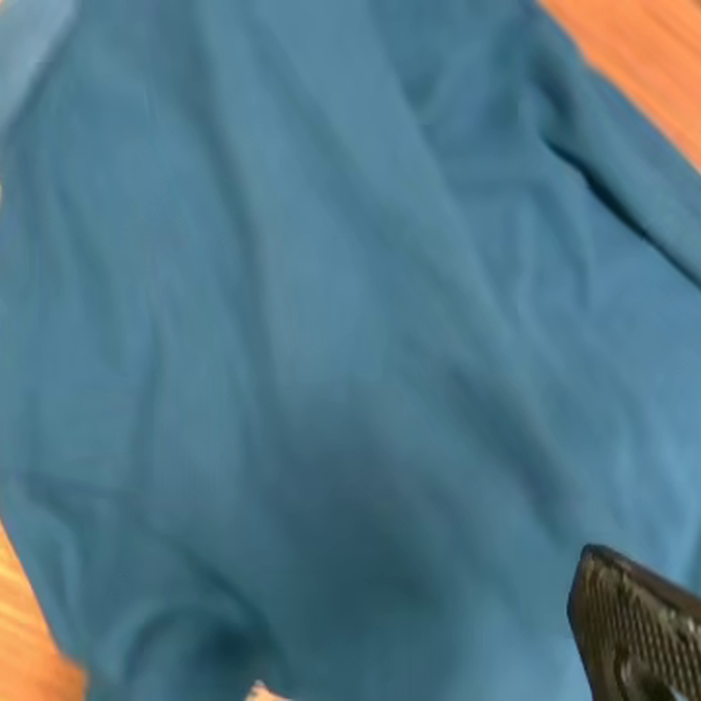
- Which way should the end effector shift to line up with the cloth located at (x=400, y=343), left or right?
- Right
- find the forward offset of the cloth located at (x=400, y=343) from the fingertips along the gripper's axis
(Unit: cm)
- About 27.9 cm
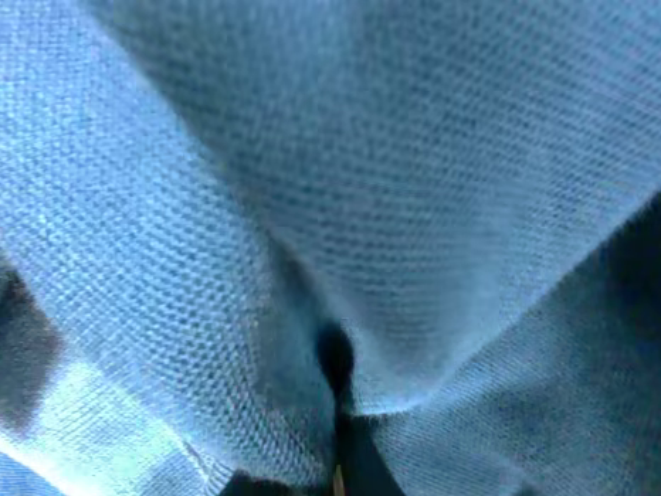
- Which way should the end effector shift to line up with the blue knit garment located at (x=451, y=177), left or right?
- Right
